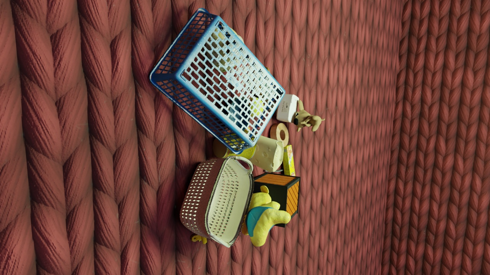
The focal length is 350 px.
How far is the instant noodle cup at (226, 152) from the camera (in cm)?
110.6
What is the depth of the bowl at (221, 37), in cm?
105.5
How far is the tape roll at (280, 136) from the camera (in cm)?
136.3
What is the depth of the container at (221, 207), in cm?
101.3
